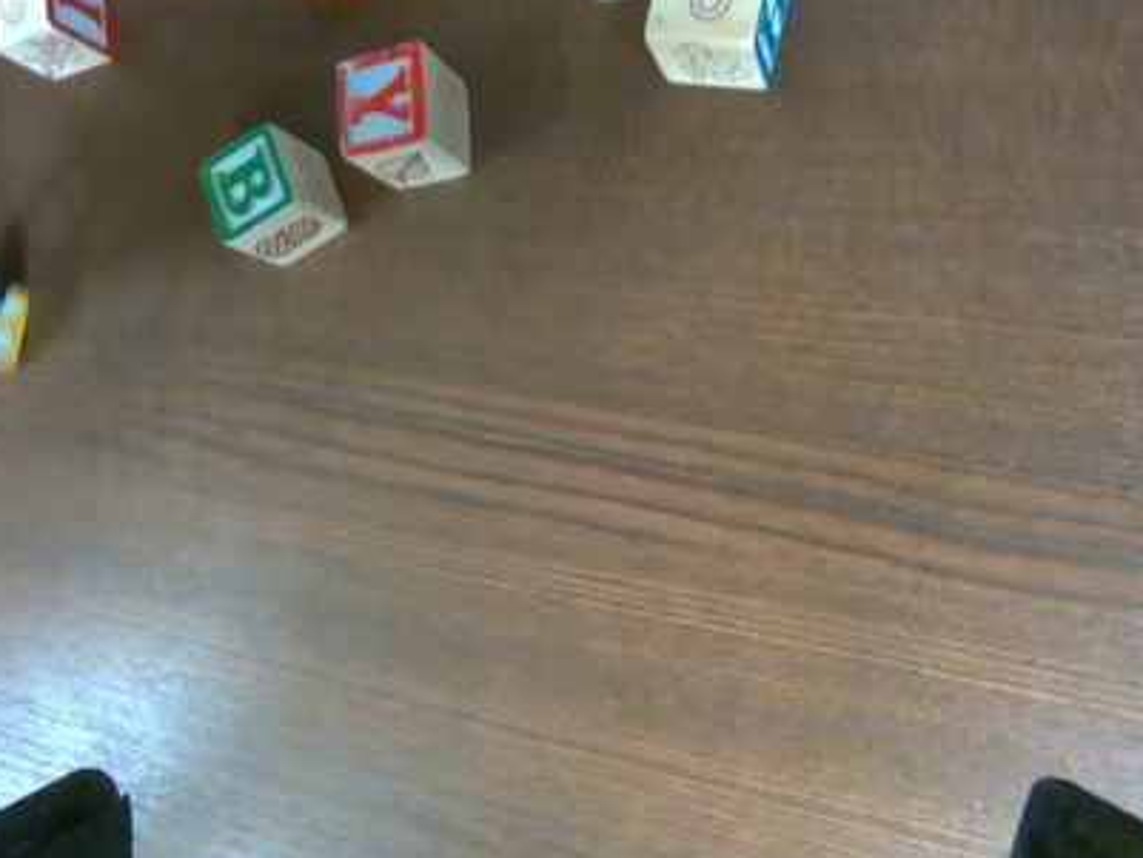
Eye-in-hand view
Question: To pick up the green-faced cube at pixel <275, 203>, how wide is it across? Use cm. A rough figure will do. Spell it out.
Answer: Four centimetres

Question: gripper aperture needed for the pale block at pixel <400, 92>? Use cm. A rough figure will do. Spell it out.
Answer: Four centimetres

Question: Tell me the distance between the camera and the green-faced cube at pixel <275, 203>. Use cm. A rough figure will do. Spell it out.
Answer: Thirty centimetres

